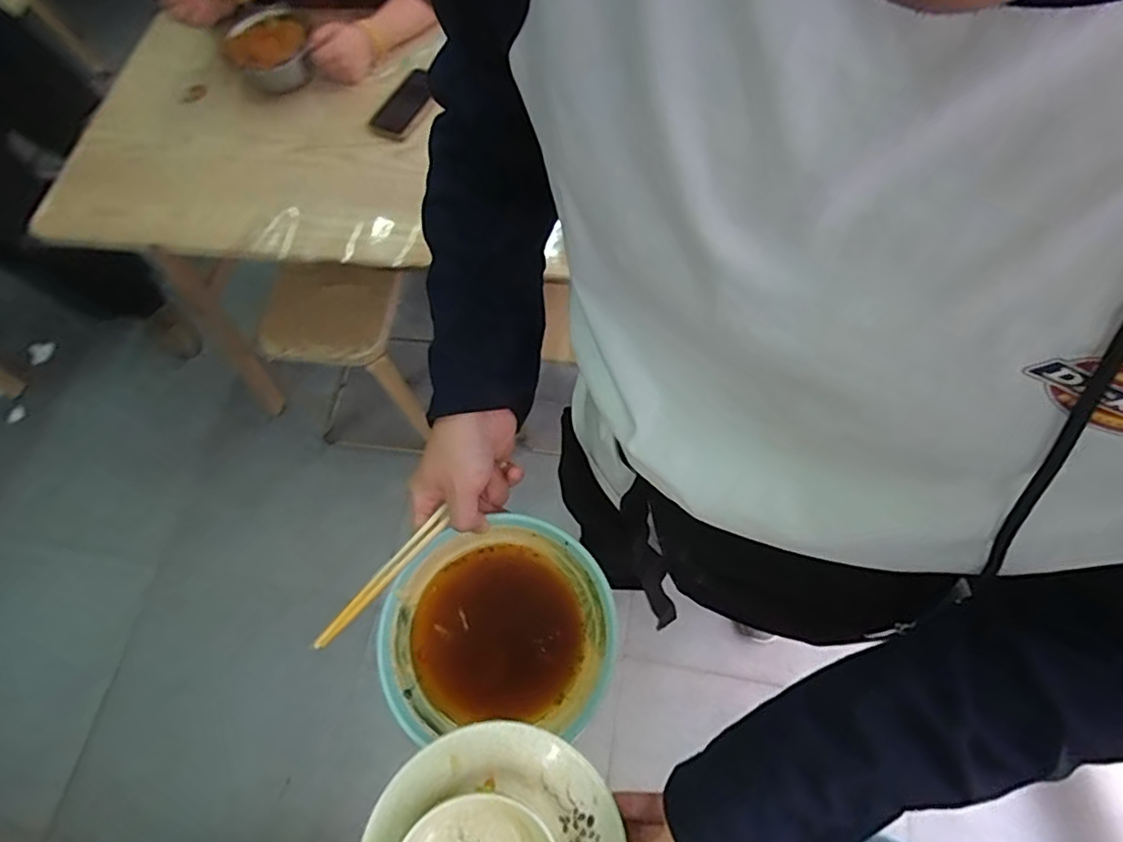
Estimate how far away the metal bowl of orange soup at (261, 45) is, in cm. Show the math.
Opposite edges: (222, 48), (308, 48)
Actual size across the line of sight ≈ 15.4 cm
Size in pixels = 308 − 222 = 86 px
Focal length ≈ 610 px
Depth = focal length × actual size ÷ size in pixels = 610 × 15.4 ÷ 86 = 109.2 cm
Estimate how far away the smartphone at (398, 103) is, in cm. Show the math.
Opposite edges: (427, 70), (375, 133)
Actual size across the line of sight ≈ 14.5 cm
Size in pixels = √((427 − 375)² + (133 − 70)²) = 82 px
Depth = focal length × actual size ÷ size in pixels = 610 × 14.5 ÷ 82 = 107.9 cm
